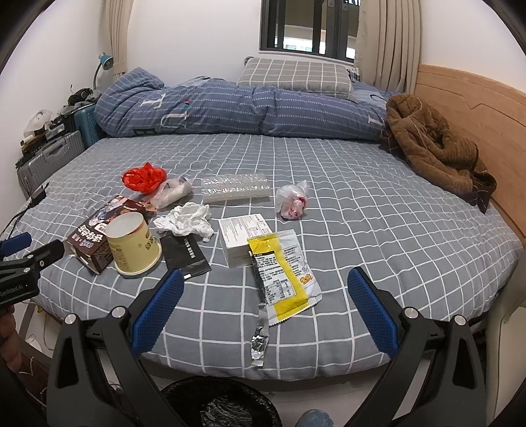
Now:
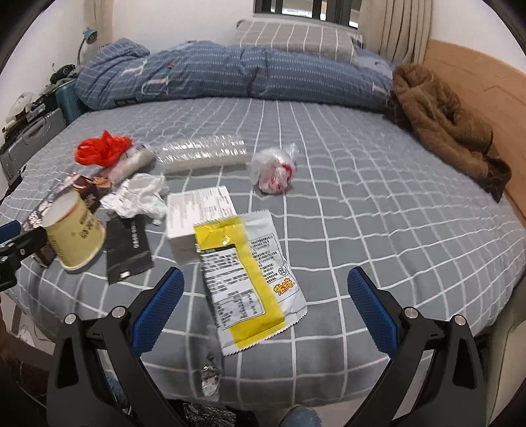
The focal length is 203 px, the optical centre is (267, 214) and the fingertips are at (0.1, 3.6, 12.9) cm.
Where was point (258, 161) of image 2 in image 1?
[281, 196]
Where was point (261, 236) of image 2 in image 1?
[290, 246]
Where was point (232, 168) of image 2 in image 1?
[258, 199]
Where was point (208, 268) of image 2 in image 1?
[259, 265]
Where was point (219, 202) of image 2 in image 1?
[258, 224]
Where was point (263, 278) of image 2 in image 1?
[293, 273]
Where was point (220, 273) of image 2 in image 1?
[267, 268]
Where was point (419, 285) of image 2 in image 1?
[403, 279]
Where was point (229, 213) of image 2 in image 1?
[267, 231]
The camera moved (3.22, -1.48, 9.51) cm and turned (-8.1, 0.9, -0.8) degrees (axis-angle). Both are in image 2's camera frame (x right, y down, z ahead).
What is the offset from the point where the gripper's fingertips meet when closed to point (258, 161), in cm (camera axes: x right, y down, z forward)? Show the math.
Match in image 1: (281, 196)
Lens distortion: small
Corrected for the turn = (281, 196) rotated by (8.1, -0.9, 0.8) degrees = (279, 167)
Parallax in x = 279 − 258 = 21 px
Pixels from centre = 279 − 267 = 12 px
Depth = (focal length × move right − pixels from centre × move ahead) ÷ parallax = (203 × 3.22 − 12 × 9.51) ÷ 21 = (653.66 − 114.12) ÷ 21 = 539.54 ÷ 21 = 25.7 cm
Right of the camera = (x − centre x) × depth ÷ focal length = (258 − 267) × 25.7 ÷ 203 = -1.1 cm
Down from the camera = (y − centre y) × depth ÷ focal length = (161 − 214) × 25.7 ÷ 203 = -6.7 cm
From the fingertips = (right, down, depth) − fingertips = (-1.1, -6.7, 25.7) − (0.1, 3.6, 12.9) = (-1.2, -10.3, 12.8) cm
Between the fingers? no
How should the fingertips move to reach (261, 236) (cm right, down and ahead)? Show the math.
Match in image 1: (290, 246)
Lens distortion: small
Corrected for the turn = (290, 246) rotated by (8.1, -0.9, 0.8) degrees = (286, 217)
Parallax in x = 286 − 261 = 25 px
Pixels from centre = 286 − 267 = 19 px
Depth = (focal length × move right − pixels from centre × move ahead) ÷ parallax = (203 × 3.22 − 19 × 9.51) ÷ 25 = (653.66 − 180.69) ÷ 25 = 472.97 ÷ 25 = 18.9 cm
Right of the camera = (x − centre x) × depth ÷ focal length = (261 − 267) × 18.9 ÷ 203 = -0.6 cm
Down from the camera = (y − centre y) × depth ÷ focal length = (236 − 214) × 18.9 ÷ 203 = 2.0 cm
From the fingertips = (right, down, depth) − fingertips = (-0.6, 2.0, 18.9) − (0.1, 3.6, 12.9) = (-0.7, -1.6, 6.0) cm
Between the fingers? no
